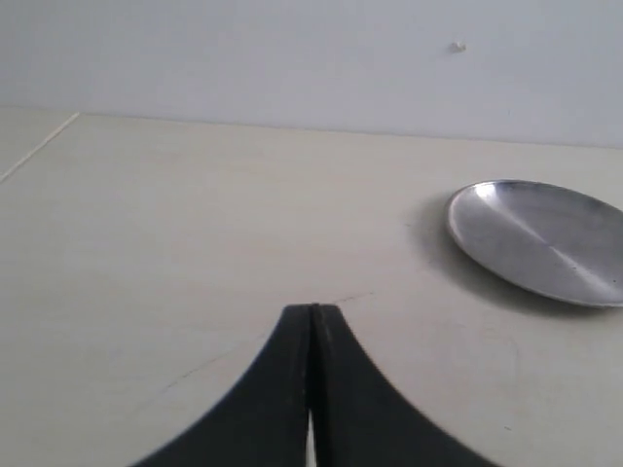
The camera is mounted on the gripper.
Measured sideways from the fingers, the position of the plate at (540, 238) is 22.5 cm to the right.
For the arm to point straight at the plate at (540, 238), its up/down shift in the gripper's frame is 11.9 cm down.
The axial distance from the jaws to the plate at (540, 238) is 33.5 cm.
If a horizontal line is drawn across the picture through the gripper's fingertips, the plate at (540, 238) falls above it.
